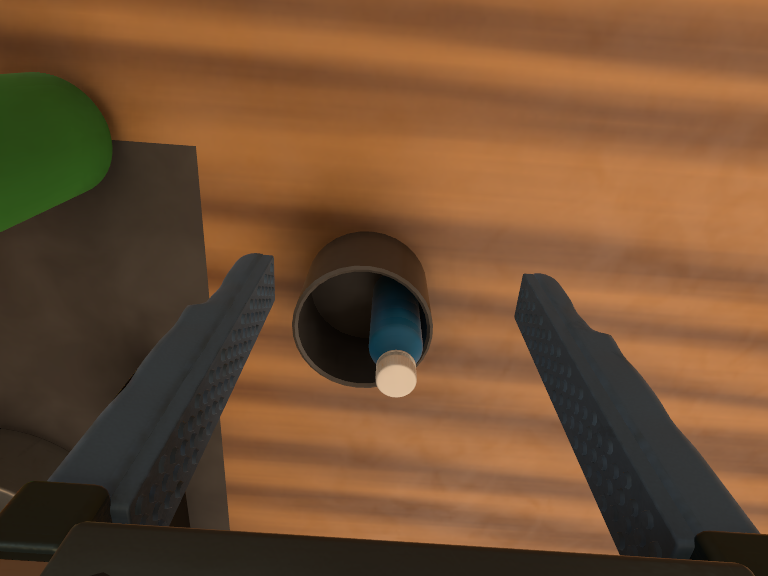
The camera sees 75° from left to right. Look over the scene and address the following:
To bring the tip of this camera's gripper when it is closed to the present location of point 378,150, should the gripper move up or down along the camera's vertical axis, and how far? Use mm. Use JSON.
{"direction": "up", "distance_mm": 73}

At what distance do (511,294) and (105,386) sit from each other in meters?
0.272

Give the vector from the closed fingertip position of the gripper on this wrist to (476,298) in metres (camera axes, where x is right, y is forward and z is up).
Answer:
(0.052, 0.136, -0.007)

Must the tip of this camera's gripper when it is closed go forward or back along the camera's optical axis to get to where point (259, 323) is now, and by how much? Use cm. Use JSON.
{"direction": "back", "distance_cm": 1.8}

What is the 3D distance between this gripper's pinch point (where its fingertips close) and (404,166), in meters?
0.122

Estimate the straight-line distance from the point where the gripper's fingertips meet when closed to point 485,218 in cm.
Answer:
13.2

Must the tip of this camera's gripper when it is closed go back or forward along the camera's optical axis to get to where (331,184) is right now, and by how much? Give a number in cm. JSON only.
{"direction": "forward", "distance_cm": 10.8}

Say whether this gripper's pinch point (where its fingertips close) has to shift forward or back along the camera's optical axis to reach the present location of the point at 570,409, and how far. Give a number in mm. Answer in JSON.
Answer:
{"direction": "back", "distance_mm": 50}

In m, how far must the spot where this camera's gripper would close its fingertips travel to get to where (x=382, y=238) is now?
0.115

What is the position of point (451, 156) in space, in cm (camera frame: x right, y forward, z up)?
(3.6, 26.8, 7.0)

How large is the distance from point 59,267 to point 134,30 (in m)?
0.144

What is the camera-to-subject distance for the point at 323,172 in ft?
0.895

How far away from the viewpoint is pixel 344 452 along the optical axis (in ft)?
1.177

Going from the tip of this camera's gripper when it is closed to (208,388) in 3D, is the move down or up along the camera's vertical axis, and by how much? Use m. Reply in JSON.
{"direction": "down", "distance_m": 0.022}

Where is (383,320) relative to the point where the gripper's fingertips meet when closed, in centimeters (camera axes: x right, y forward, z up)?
(-0.5, 7.4, -1.6)

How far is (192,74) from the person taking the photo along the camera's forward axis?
0.253 metres

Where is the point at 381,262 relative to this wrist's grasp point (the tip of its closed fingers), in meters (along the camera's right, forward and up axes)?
(-0.006, 0.081, 0.012)

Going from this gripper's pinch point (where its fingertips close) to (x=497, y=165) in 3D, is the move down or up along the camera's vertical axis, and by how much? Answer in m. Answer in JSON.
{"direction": "up", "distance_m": 0.065}

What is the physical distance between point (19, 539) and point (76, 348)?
0.300 metres

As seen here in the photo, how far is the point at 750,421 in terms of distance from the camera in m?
0.342
